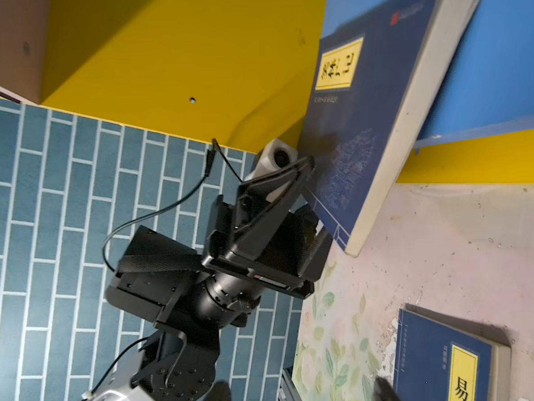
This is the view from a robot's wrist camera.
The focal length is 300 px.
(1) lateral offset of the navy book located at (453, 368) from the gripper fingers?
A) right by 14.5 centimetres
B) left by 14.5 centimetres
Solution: A
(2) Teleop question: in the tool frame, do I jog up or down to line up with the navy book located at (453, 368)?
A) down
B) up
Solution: A
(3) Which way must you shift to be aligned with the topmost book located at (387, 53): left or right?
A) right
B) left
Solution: A
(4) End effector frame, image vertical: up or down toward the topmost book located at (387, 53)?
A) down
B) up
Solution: B
